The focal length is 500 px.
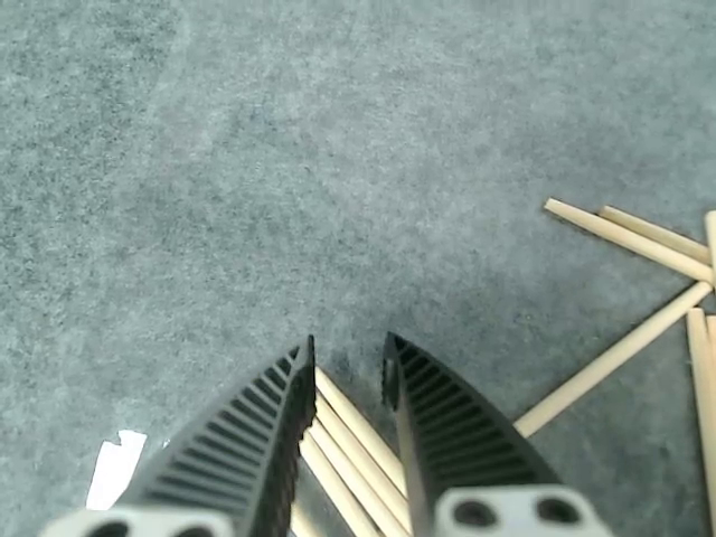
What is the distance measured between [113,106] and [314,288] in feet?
0.303

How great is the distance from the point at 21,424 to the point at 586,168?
0.201 metres

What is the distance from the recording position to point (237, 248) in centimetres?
16.6

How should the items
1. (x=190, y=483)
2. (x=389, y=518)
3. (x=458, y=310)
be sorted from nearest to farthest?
(x=190, y=483) < (x=389, y=518) < (x=458, y=310)

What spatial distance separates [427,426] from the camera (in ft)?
0.311

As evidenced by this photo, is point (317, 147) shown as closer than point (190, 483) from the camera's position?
No

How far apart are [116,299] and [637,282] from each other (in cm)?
16.8

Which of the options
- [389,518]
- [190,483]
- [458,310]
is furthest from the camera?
[458,310]

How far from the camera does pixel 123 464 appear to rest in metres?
0.161

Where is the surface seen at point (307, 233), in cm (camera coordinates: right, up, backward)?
(-1.5, 1.1, -16.6)

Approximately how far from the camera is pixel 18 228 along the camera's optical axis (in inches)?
6.67

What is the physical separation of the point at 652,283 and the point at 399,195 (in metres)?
0.085

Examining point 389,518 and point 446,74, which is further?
point 446,74

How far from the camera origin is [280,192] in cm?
16.8

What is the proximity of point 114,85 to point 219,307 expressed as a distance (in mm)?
84

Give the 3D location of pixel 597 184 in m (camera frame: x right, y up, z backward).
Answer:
(0.079, 0.027, -0.165)

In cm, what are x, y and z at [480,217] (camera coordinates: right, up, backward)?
(4.1, 1.6, -16.5)

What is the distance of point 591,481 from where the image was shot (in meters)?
0.156

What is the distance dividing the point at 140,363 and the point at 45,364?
0.103 ft

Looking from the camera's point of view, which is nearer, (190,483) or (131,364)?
(190,483)

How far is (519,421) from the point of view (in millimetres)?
158

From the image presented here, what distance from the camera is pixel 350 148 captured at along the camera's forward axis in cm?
16.8

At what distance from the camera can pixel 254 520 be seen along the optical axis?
0.076m
